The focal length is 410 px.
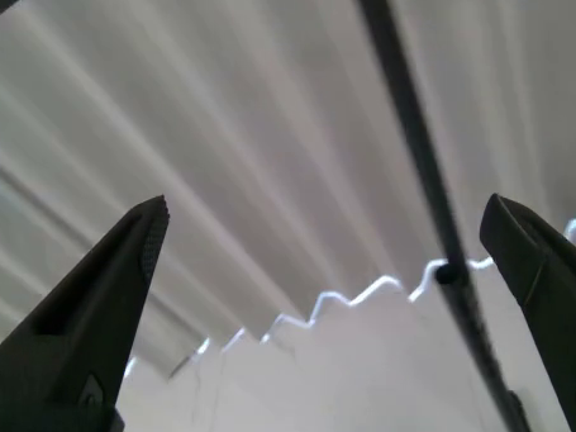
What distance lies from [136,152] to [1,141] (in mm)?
322

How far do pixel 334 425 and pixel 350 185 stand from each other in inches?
25.78

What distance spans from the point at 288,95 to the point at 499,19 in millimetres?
439

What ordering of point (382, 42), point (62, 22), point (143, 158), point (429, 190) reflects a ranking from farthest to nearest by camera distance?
point (143, 158)
point (62, 22)
point (429, 190)
point (382, 42)

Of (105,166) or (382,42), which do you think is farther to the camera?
(105,166)

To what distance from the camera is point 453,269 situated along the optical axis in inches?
13.86

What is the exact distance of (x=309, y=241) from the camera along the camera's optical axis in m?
1.195

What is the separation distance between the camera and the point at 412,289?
128.6 centimetres

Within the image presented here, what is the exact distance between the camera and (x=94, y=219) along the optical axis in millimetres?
1138

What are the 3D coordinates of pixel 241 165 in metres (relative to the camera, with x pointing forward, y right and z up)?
(1.015, -0.114, 0.124)

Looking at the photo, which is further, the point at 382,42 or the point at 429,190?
the point at 429,190

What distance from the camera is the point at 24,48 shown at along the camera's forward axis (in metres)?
0.848

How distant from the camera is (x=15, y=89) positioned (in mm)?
895

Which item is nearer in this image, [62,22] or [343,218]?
[62,22]

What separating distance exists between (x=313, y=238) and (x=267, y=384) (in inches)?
19.74

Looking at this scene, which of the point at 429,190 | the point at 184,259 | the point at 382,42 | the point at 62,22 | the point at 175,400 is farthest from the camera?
the point at 175,400

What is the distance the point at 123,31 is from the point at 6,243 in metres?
0.778

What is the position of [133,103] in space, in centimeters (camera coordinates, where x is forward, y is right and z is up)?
(90.7, -33.9, 24.8)

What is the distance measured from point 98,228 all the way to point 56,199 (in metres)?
0.130

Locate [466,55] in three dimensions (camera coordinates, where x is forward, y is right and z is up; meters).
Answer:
(0.839, 0.366, 0.330)

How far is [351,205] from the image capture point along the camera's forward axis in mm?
1101

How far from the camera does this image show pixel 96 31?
81.8 centimetres

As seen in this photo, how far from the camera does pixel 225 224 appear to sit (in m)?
1.132
